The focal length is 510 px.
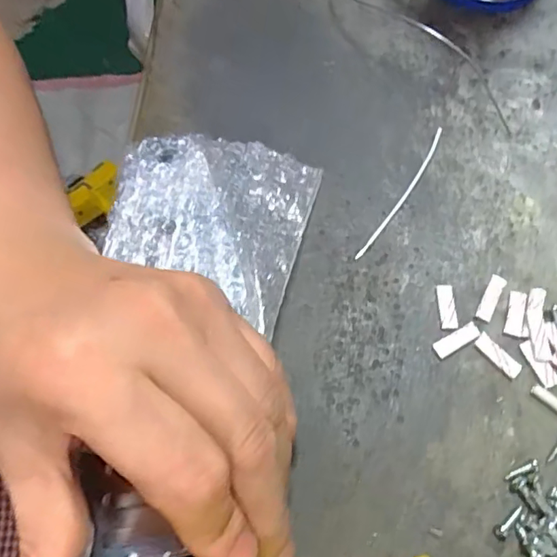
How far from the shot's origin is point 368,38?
0.908 ft

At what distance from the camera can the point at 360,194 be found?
239 millimetres

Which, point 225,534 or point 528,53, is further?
point 528,53

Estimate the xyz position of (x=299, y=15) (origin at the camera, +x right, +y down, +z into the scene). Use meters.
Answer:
(0.015, -0.140, 0.286)

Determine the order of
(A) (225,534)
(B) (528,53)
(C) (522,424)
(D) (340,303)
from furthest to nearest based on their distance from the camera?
(B) (528,53)
(D) (340,303)
(C) (522,424)
(A) (225,534)

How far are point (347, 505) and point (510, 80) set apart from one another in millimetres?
220

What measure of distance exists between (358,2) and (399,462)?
241 millimetres

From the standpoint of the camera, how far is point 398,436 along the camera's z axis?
0.635 ft

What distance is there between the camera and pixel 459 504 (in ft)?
0.59

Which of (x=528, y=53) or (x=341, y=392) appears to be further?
(x=528, y=53)

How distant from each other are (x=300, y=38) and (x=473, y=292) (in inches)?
6.52

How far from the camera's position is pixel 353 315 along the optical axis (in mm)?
216

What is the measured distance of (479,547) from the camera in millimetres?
173

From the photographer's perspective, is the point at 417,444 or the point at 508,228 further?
the point at 508,228

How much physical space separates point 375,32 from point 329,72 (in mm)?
35

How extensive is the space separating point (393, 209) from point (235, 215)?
72mm

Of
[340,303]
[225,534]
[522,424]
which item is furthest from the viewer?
[340,303]

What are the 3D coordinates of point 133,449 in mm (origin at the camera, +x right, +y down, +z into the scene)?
(-32, 40, 123)

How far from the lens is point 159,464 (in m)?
0.12

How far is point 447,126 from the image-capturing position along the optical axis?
0.811 feet

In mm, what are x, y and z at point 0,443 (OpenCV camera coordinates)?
(-76, 47, 156)

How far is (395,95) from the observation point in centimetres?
26.0

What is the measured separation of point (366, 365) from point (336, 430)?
2.9cm
